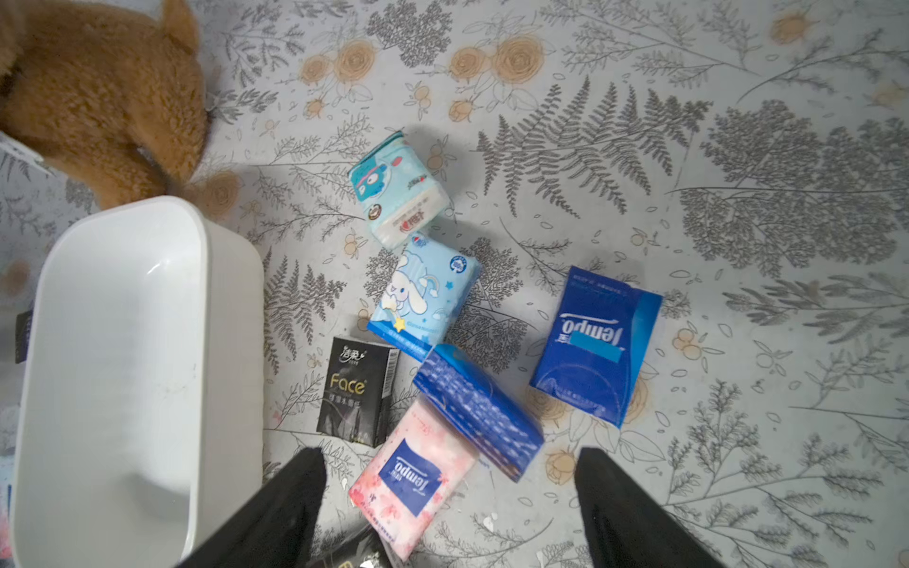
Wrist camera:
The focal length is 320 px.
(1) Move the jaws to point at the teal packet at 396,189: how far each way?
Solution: 0.037 m to the left and 0.047 m up.
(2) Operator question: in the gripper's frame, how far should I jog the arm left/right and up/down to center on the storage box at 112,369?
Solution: You'd move 0.300 m to the left and 0.100 m down.
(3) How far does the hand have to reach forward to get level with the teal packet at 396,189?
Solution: Estimated 0.147 m.
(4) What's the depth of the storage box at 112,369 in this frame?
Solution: I'd estimate 0.281 m.
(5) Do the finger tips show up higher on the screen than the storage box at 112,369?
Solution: No.
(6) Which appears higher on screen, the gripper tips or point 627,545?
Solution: The gripper tips are higher in the frame.
